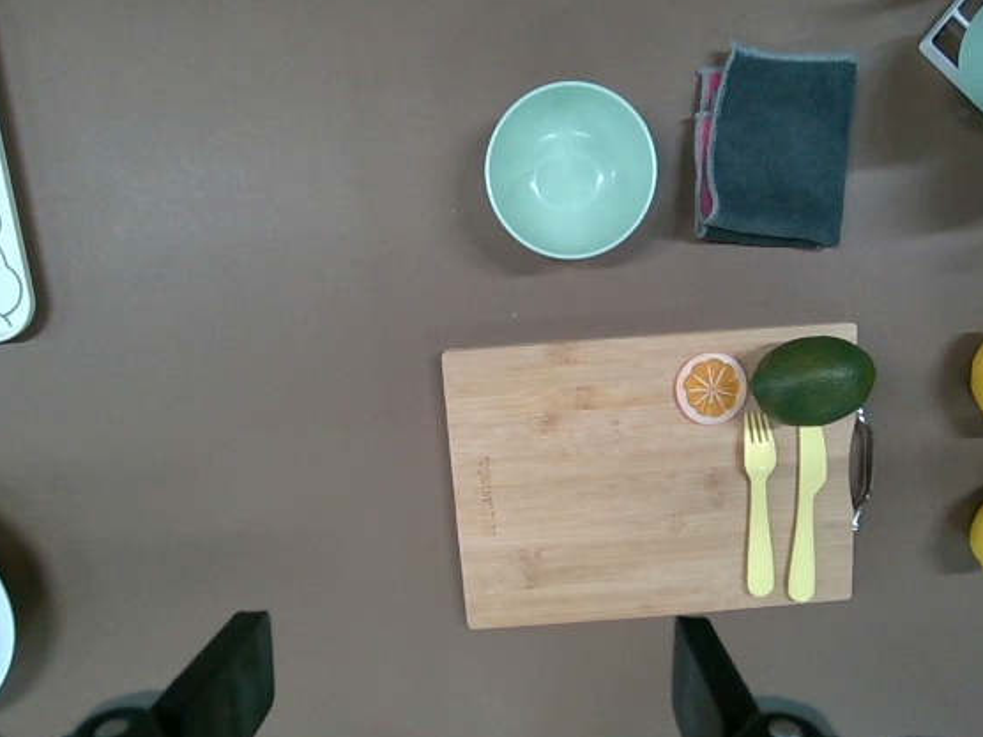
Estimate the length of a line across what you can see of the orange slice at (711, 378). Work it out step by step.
Real size ≈ 5.5 cm
Edges: (711, 354), (711, 423)
Size in the image = 423 − 354 = 69 px
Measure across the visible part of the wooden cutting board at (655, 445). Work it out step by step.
Real size ≈ 23.6 cm
Edges: (648, 337), (668, 614)
Size in the image = √((668 − 648)² + (614 − 337)²) = 278 px
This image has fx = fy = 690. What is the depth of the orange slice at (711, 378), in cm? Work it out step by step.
Distance = focal length × real size / size in the image = 690 × 5.5 / 69 = 55.0 cm
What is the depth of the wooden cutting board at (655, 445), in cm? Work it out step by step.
Distance = focal length × real size / size in the image = 690 × 23.6 / 278 = 58.6 cm
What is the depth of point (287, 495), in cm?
56.9
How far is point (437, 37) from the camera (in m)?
0.508
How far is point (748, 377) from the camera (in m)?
0.537
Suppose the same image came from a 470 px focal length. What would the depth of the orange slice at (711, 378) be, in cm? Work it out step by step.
Distance = focal length × real size / size in the image = 470 × 5.5 / 69 = 37.5 cm
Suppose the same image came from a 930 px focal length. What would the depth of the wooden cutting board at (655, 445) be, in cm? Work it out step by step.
Distance = focal length × real size / size in the image = 930 × 23.6 / 278 = 78.9 cm
